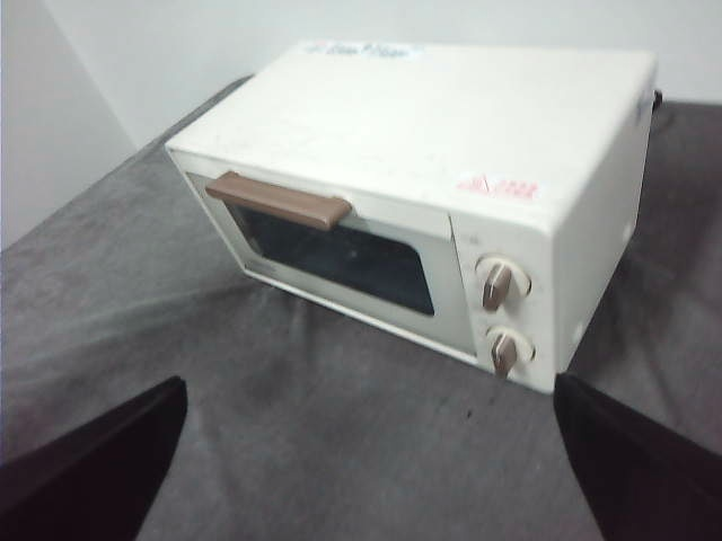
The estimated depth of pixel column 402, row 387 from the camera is 466 mm.
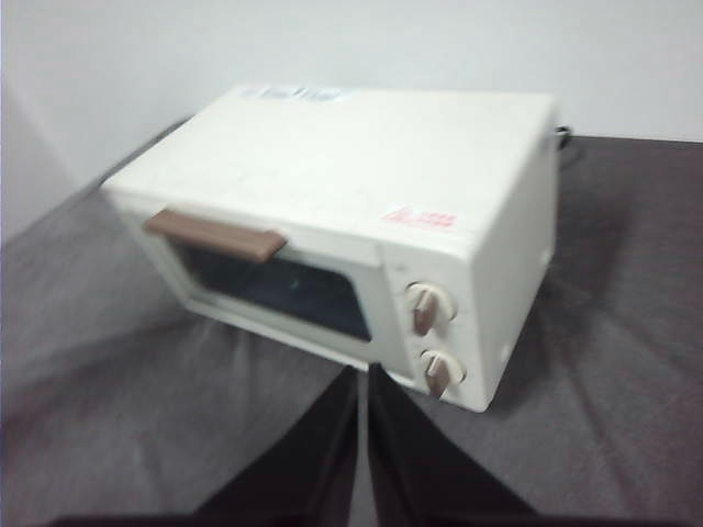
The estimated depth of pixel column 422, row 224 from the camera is 320 mm.
